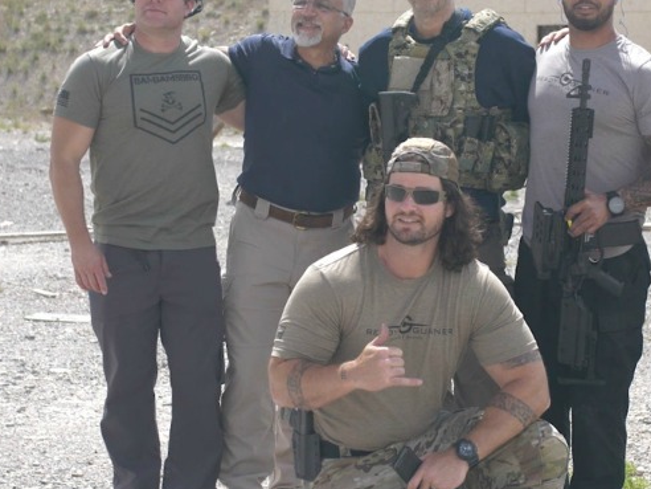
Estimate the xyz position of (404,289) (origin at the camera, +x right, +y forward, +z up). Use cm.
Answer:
(26, 463, -15)

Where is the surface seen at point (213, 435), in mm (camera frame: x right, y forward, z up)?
(-442, 5583, -756)

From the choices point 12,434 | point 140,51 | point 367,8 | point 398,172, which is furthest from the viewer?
point 367,8

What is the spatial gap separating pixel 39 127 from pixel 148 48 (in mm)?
22871

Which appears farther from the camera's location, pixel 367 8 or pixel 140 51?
pixel 367 8

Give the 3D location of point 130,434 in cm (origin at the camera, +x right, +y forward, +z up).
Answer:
(-77, 557, -75)

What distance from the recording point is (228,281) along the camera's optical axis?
571 cm

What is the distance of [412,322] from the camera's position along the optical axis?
4.61 metres

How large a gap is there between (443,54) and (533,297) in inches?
39.0

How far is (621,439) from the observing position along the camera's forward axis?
17.3 feet

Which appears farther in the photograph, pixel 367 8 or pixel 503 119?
pixel 367 8

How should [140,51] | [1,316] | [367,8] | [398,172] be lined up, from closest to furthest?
[398,172], [140,51], [1,316], [367,8]

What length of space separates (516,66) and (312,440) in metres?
1.66

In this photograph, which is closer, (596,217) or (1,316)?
(596,217)

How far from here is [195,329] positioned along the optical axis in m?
5.56

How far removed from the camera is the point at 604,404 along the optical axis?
17.1 ft

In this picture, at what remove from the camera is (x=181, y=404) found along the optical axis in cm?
557

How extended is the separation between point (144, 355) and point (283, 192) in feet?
2.77

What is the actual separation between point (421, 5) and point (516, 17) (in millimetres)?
21709

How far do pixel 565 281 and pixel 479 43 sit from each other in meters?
0.97

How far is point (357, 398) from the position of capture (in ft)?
15.4

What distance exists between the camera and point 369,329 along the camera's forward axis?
4599mm

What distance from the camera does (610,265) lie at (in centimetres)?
521
